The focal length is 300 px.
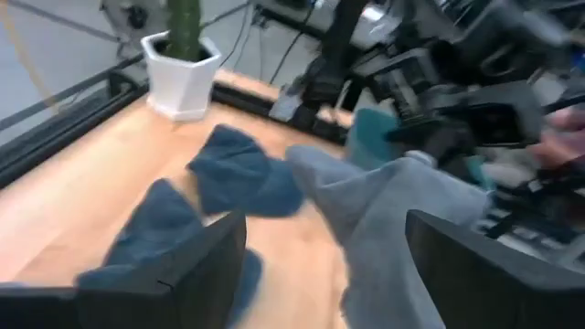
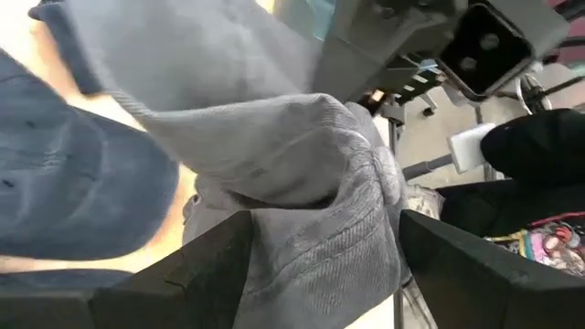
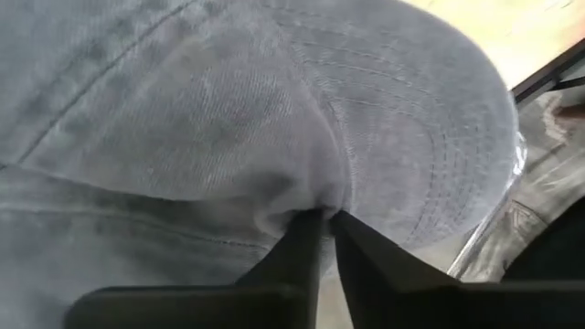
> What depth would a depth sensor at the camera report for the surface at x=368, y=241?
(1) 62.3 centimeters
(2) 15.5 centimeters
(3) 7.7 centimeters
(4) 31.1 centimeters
(3) 7.7 centimeters
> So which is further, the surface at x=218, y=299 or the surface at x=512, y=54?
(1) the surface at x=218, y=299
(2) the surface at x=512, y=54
(2) the surface at x=512, y=54
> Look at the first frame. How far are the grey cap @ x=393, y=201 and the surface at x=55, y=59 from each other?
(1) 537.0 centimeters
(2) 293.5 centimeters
(2) 293.5 centimeters
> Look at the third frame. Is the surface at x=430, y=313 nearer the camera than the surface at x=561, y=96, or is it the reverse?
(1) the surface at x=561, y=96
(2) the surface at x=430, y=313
(2) the surface at x=430, y=313
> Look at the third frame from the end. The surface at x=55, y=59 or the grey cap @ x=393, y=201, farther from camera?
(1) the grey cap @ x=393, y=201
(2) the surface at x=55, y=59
(2) the surface at x=55, y=59
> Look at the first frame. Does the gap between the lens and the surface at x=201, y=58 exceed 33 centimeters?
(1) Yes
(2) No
(1) Yes
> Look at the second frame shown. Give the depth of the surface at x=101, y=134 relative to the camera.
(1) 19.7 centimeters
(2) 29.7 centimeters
(2) 29.7 centimeters
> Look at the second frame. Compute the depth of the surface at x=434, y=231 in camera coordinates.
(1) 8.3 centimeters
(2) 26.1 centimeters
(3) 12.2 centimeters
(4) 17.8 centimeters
(1) 8.3 centimeters
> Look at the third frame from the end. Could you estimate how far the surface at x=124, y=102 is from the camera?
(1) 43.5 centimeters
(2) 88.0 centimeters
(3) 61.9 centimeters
(3) 61.9 centimeters
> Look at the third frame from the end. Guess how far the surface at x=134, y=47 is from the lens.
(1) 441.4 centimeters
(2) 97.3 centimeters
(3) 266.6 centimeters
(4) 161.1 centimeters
(3) 266.6 centimeters
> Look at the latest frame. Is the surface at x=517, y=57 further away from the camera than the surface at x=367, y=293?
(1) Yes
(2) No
(1) Yes
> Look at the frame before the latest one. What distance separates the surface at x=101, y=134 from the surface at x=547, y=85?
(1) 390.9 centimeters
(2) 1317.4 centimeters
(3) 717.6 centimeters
(1) 390.9 centimeters
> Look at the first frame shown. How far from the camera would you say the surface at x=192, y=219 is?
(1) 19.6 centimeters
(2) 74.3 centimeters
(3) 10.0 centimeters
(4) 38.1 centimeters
(4) 38.1 centimeters
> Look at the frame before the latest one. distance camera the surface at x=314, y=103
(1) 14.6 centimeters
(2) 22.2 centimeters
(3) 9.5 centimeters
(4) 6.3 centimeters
(3) 9.5 centimeters
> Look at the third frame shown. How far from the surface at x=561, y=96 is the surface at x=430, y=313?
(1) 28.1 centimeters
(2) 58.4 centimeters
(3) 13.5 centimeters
(1) 28.1 centimeters
